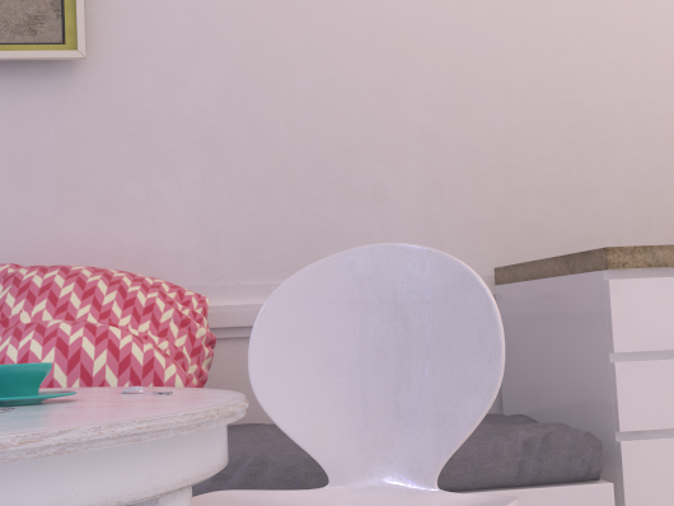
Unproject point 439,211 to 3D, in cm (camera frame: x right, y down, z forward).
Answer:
(27, -11, 296)

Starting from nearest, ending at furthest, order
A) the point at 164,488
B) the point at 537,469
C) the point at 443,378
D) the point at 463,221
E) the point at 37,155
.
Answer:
1. the point at 164,488
2. the point at 443,378
3. the point at 537,469
4. the point at 37,155
5. the point at 463,221

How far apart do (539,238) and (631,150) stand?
0.36 m

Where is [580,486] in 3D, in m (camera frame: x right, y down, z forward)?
(0.46, 0.44, 2.19)

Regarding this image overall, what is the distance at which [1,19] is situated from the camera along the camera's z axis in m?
2.70

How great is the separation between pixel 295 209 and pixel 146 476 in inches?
72.9

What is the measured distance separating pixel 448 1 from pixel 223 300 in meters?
1.00

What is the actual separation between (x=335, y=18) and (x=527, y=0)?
53cm

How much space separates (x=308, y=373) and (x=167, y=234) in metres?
1.02

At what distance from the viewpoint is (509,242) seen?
299cm

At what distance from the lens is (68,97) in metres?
2.78

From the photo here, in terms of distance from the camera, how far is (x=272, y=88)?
289 cm

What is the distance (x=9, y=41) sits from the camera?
2.70 meters

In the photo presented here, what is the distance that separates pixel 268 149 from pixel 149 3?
1.58 ft

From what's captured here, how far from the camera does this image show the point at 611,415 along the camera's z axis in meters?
2.30

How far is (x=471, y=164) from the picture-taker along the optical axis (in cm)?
298

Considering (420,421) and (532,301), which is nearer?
(420,421)

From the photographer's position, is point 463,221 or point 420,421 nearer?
point 420,421

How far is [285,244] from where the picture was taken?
9.40 ft

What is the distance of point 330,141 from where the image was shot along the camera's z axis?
2910mm

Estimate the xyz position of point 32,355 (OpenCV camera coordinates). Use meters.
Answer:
(-0.62, 0.21, 2.26)

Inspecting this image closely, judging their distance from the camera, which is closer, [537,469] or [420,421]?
[420,421]

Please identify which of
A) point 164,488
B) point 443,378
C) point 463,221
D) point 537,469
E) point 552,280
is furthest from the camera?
point 463,221
